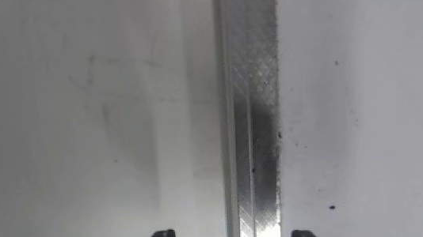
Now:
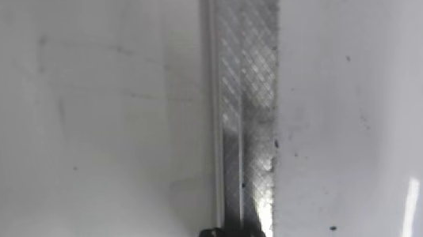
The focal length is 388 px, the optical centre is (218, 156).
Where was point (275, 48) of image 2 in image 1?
[275, 57]
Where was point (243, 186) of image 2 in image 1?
[253, 171]
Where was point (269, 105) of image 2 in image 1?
[272, 103]
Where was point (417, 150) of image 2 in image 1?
[400, 138]
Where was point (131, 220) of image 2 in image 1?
[161, 203]
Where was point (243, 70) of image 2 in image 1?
[250, 75]
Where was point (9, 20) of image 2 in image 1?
[65, 44]
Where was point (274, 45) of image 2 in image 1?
[274, 54]
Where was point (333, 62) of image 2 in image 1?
[323, 66]
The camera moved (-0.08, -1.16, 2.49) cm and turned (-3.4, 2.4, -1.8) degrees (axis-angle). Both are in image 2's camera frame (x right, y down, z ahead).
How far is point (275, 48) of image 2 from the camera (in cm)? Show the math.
Same point in image 1: (275, 57)
Lens distortion: small
With the camera's turn undone = (275, 57) rotated by (3.4, -2.4, 1.8) degrees = (263, 34)
Shift in y = 34 - 48 = -14 px
Pixels from centre = 34 - 156 = -122 px
Depth = (focal length * move down - pixels from centre * move ahead) / shift = (388 * (-1.16) - (-122) * 2.49) / (-14) = (-450.08 - (-303.78)) / (-14) = -146.3 / (-14) = 10.5 cm
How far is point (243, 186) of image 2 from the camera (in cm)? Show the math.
Same point in image 1: (253, 171)
Lens distortion: small
With the camera's turn undone = (253, 171) rotated by (3.4, -2.4, 1.8) degrees = (237, 149)
Shift in y = 149 - 186 = -37 px
Pixels from centre = 149 - 156 = -7 px
Depth = (focal length * move down - pixels from centre * move ahead) / shift = (388 * (-1.16) - (-7) * 2.49) / (-37) = (-450.08 - (-17.43)) / (-37) = -432.65 / (-37) = 11.7 cm
